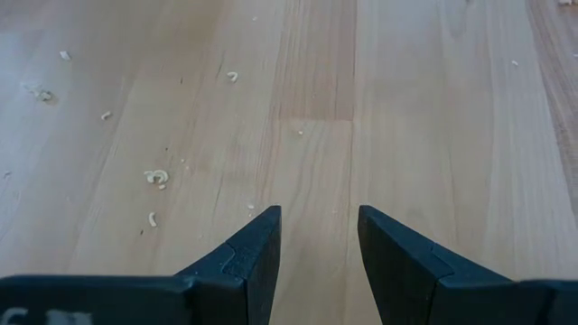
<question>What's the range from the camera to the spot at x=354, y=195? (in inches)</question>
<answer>About 5.5 inches</answer>
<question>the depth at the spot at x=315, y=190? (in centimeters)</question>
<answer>About 14.3 centimeters</answer>
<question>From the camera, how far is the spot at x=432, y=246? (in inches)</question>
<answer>About 2.8 inches</answer>
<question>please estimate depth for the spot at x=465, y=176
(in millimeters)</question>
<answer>About 134 millimeters</answer>
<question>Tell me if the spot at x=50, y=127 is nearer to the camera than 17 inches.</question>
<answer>Yes</answer>
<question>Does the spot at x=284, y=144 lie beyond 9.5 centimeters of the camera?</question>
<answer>Yes</answer>
